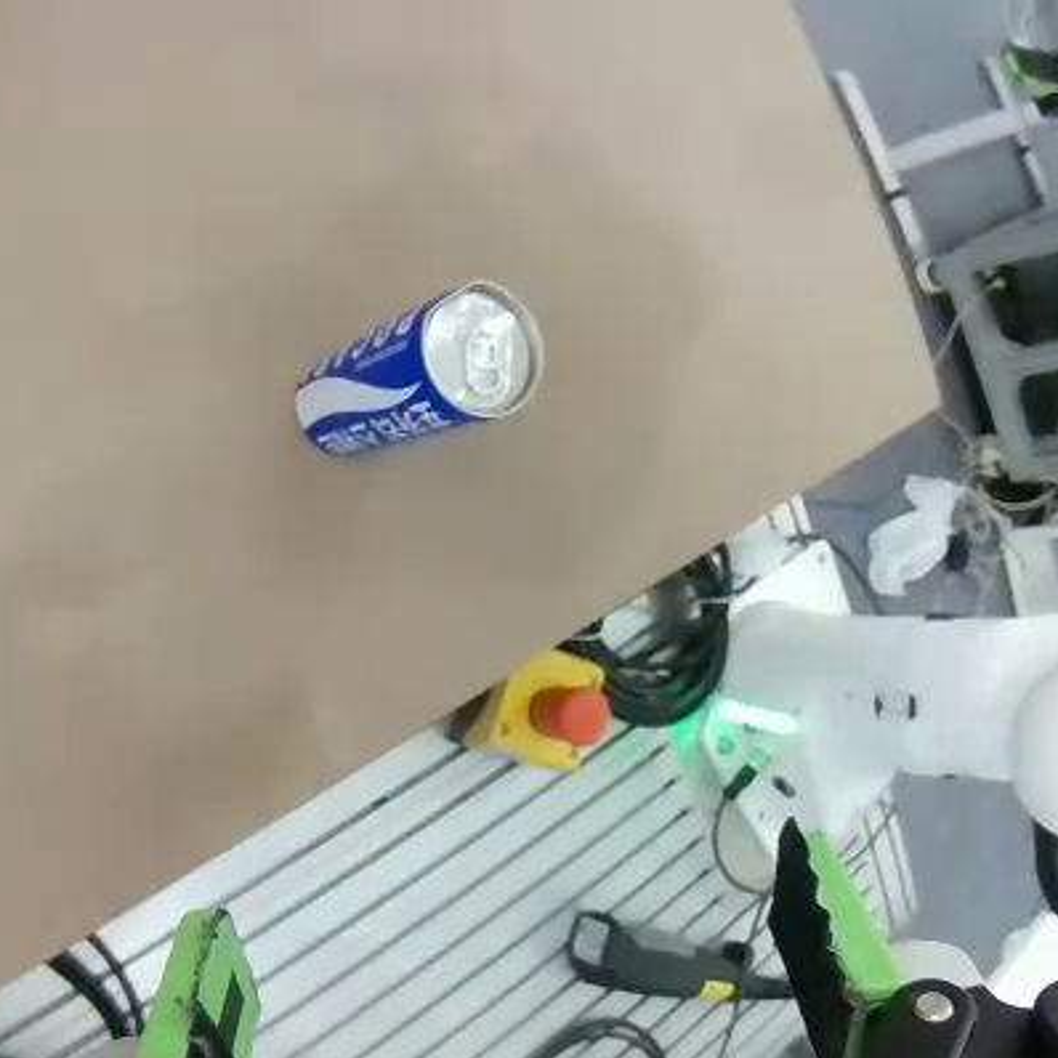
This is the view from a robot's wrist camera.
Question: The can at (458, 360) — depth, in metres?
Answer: 0.342 metres

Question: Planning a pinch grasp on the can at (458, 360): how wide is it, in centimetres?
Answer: 4.7 centimetres

